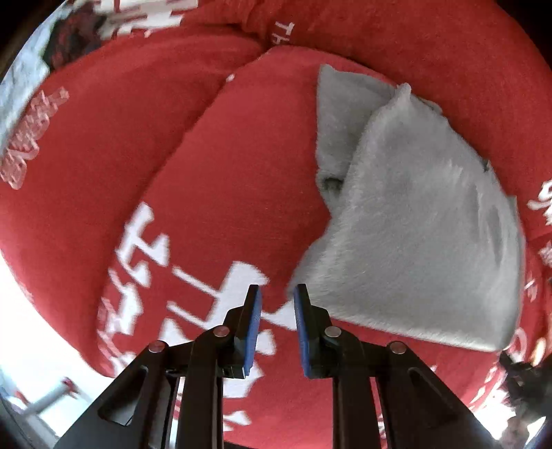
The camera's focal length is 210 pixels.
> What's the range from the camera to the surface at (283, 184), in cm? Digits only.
16.0
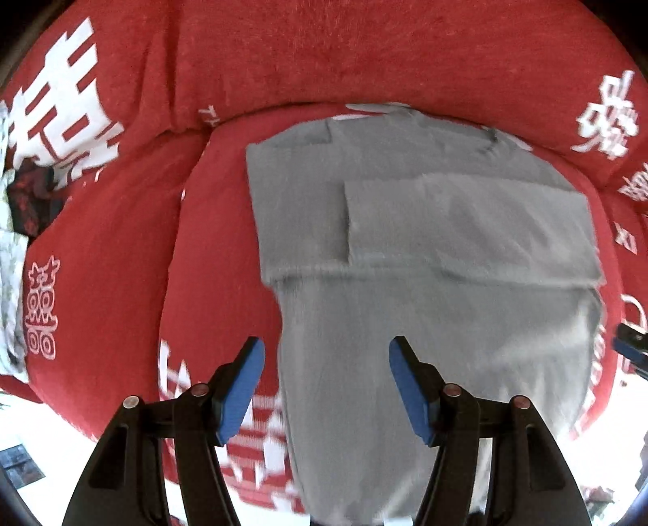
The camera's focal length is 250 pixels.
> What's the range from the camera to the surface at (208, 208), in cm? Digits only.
25.8
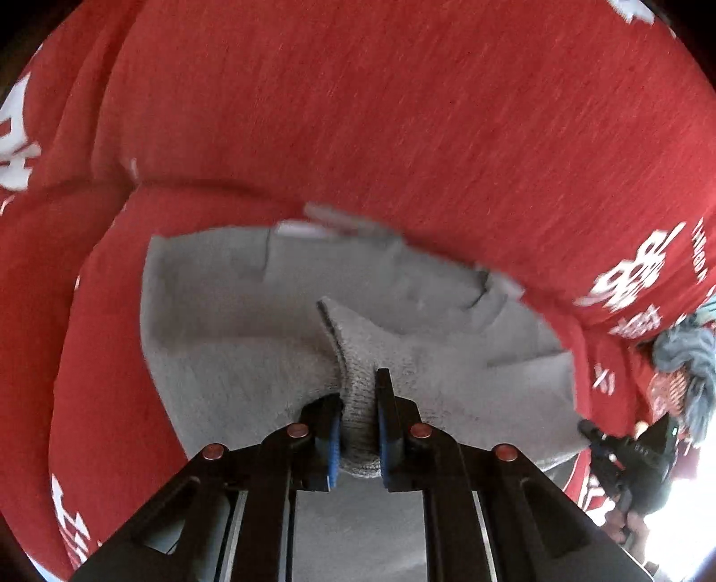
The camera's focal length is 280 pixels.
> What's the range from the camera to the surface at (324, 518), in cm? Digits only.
14.8
